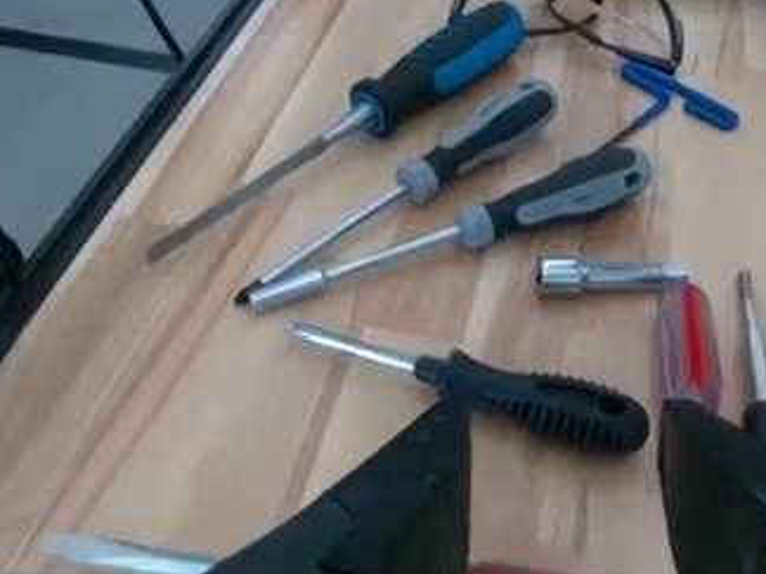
From which side should air be blown at the black-handled screwdriver seen at 528,407 to move it toward the photo's middle, right or left? -> Right.
Would a gripper nudging the black-handled screwdriver seen at 528,407 straight to the image's closest side edge push it left or right? -> Right.
